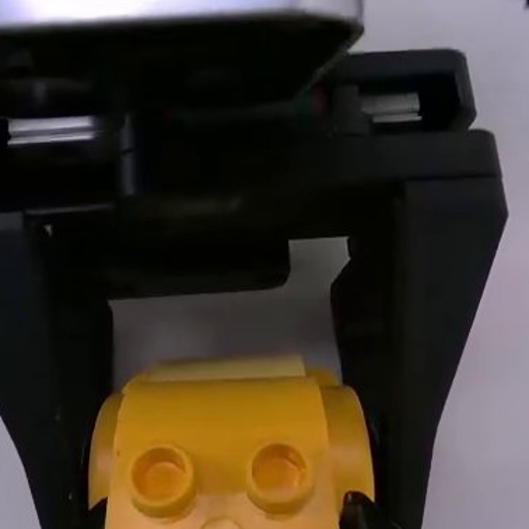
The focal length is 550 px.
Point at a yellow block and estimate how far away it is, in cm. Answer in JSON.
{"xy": [224, 472], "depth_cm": 8.2}
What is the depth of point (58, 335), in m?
0.100
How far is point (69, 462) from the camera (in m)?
0.100
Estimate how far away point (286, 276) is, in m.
0.144
